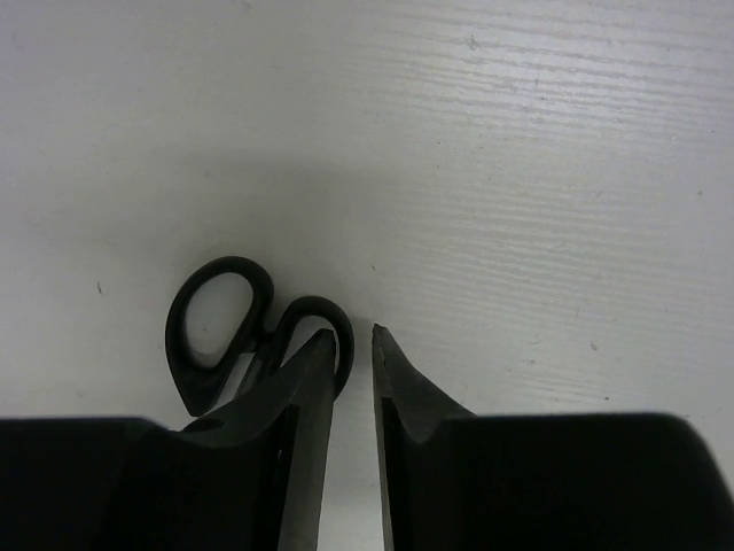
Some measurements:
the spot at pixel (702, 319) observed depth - 15 centimetres
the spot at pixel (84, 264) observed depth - 16 centimetres
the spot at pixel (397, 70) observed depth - 14 centimetres
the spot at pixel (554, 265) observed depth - 15 centimetres
